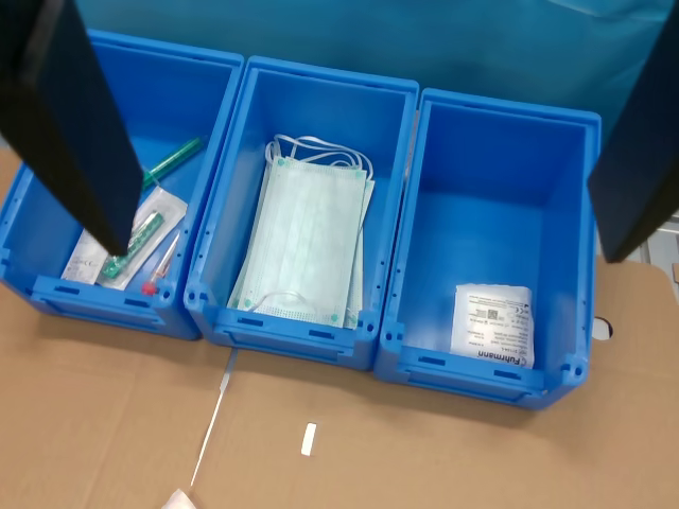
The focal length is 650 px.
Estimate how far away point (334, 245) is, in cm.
61.9
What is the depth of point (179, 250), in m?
0.505
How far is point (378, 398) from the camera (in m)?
0.566
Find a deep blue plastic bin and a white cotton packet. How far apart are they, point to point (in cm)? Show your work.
Deep blue plastic bin: at (495, 212), depth ≈ 65.3 cm
White cotton packet: at (493, 315), depth ≈ 57.4 cm
Difference across the image ≈ 9.7 cm
Depth difference = 65.3 − 57.4 = 7.9 cm
Straight-line distance = √(difference across the image² + depth difference²) = √(9.7² + 7.9²) = 12.5 cm
